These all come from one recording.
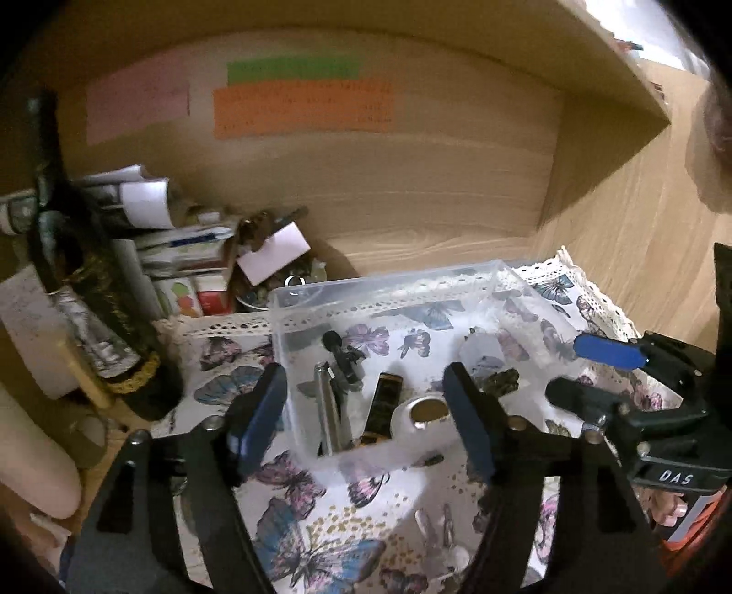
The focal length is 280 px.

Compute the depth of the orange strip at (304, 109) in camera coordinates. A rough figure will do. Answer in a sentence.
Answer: The orange strip at (304, 109) is at a depth of 26 cm.
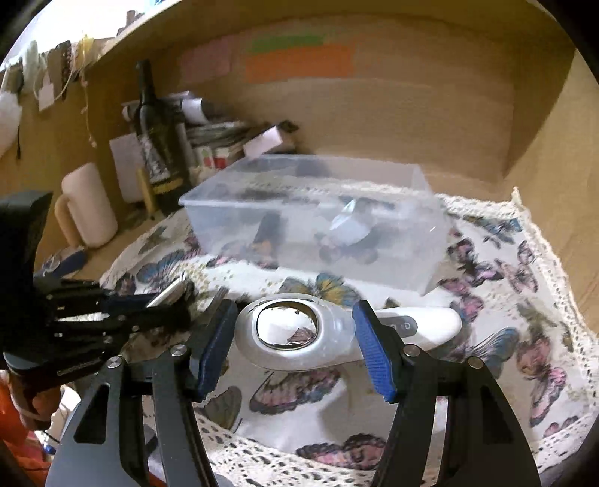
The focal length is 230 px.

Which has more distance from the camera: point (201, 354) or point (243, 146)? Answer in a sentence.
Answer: Between point (201, 354) and point (243, 146), the one that lies farther from the camera is point (243, 146).
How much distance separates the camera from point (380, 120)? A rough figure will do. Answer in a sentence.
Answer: The distance from the camera to point (380, 120) is 34 cm.
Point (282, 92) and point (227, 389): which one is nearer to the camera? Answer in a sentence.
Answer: Looking at point (282, 92) and point (227, 389), the camera sits closer to point (227, 389).
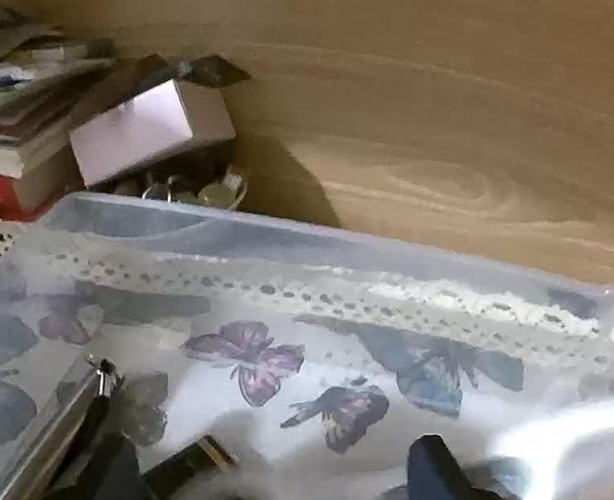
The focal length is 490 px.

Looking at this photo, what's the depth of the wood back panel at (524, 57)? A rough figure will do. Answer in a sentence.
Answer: The camera is separated from the wood back panel at (524, 57) by 25 cm.
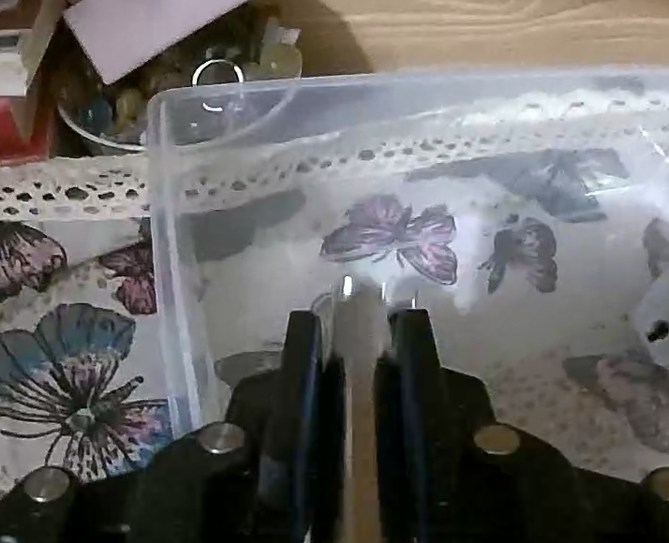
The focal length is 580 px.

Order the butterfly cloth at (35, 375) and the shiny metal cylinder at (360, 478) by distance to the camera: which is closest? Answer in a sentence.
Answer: The nearer to the camera, of the butterfly cloth at (35, 375) and the shiny metal cylinder at (360, 478), is the shiny metal cylinder.
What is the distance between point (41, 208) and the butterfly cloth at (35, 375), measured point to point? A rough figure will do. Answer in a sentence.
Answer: The actual distance between point (41, 208) and the butterfly cloth at (35, 375) is close to 6 cm.
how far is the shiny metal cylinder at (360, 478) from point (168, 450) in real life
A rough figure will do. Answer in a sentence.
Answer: The Euclidean distance from point (168, 450) to the shiny metal cylinder at (360, 478) measures 3 cm.
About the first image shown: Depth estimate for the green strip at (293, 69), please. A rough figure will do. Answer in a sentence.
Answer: In camera coordinates, the green strip at (293, 69) has a depth of 22 cm.
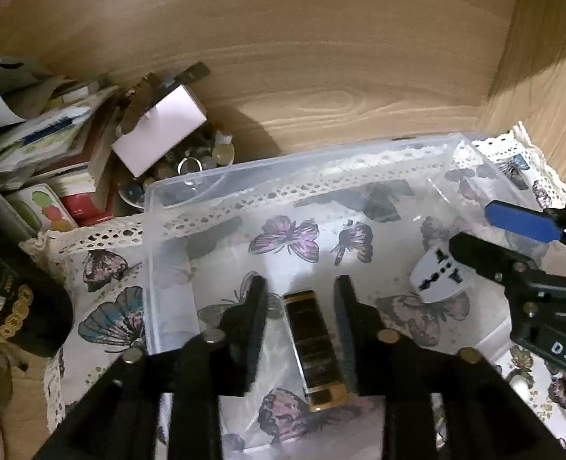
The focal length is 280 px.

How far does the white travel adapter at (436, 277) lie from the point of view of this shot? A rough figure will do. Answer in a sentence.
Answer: The white travel adapter at (436, 277) appears at a camera distance of 16 cm.
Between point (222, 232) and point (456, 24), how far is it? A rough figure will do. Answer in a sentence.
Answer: The distance separating point (456, 24) and point (222, 232) is roughly 37 cm.
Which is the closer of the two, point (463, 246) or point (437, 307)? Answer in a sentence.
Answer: Comparing point (463, 246) with point (437, 307), the nearer to the camera is point (463, 246).
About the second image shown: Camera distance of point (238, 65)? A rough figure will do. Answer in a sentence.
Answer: The range from the camera to point (238, 65) is 34 cm.
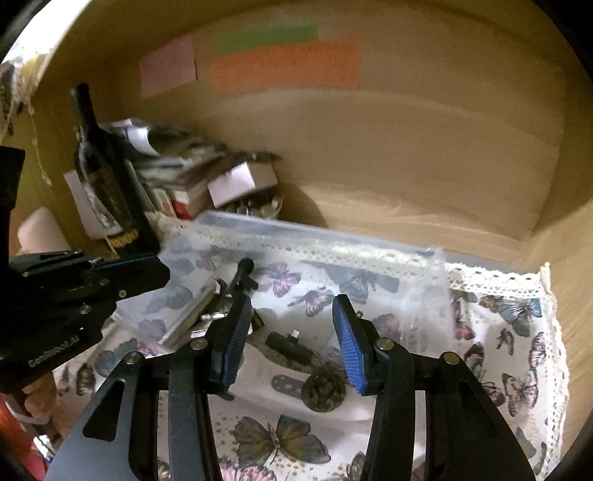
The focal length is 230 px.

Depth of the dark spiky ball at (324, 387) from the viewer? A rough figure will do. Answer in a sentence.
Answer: The distance from the camera to the dark spiky ball at (324, 387) comes out to 14 cm.
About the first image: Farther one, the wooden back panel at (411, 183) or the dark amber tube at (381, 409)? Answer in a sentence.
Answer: Of the pair the wooden back panel at (411, 183) and the dark amber tube at (381, 409), the one farther out is the wooden back panel.
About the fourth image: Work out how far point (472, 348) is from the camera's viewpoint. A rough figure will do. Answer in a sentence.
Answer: The camera sees point (472, 348) at a depth of 20 cm.
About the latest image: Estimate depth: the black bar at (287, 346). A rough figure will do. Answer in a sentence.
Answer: The black bar at (287, 346) is at a depth of 19 cm.
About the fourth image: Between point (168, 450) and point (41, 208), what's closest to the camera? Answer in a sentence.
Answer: Looking at point (168, 450) and point (41, 208), the camera sits closer to point (168, 450).
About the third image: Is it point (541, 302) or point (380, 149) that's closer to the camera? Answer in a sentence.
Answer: Of point (541, 302) and point (380, 149), the shallower in depth is point (541, 302).
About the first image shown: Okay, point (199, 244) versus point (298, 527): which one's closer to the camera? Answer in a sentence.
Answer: Between point (199, 244) and point (298, 527), the one that comes first in depth is point (298, 527).
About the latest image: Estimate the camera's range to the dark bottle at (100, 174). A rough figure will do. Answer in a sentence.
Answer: The dark bottle at (100, 174) is at a depth of 20 cm.
